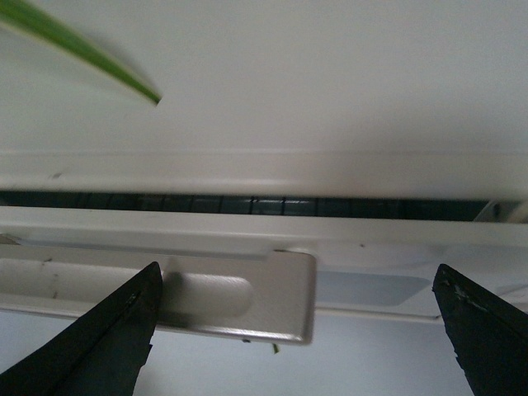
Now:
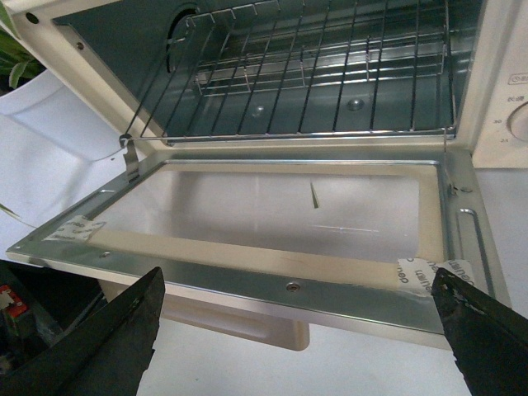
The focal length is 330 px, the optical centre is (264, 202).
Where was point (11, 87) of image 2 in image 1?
out of view
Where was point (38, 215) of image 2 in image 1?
out of view
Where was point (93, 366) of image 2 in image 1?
on the gripper
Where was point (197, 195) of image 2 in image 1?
hidden
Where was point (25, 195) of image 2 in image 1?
out of view
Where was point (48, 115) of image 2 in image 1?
out of view
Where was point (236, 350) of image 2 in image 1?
out of view
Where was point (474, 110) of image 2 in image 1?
hidden
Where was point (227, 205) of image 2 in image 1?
hidden
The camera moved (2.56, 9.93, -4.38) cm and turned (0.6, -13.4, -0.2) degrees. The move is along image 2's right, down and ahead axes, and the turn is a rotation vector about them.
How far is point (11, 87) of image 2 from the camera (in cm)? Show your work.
In image 1: out of view, so can't triangulate
Depth ≈ 32.5 cm
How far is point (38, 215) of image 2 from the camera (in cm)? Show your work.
In image 1: out of view, so can't triangulate
Depth ≈ 41.9 cm
